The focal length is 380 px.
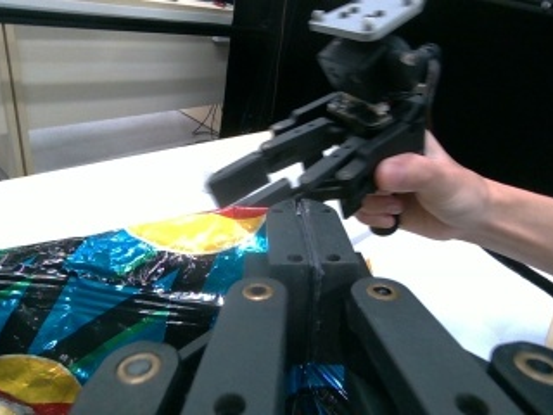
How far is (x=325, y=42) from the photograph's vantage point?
1437 millimetres

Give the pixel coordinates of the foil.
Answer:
[69, 293]

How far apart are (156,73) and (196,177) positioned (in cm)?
133.7

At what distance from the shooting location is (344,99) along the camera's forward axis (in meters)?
0.255

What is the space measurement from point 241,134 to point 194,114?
670 mm

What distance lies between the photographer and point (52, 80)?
132.6 cm

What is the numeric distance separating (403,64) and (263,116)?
148.2cm

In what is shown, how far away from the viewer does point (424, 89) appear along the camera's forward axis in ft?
0.774

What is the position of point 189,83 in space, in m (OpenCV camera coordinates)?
(-0.436, -0.616, 1.854)

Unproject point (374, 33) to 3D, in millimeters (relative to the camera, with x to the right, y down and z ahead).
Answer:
(55, -98, 212)

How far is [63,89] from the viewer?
1.371 metres

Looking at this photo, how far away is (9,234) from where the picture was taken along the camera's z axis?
0.363m

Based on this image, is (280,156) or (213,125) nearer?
(280,156)

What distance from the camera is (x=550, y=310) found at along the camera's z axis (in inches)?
18.43

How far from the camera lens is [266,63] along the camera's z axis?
5.019 feet

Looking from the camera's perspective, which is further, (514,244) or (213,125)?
(213,125)

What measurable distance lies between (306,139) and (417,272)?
29.0cm

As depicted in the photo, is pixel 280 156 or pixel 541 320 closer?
pixel 280 156
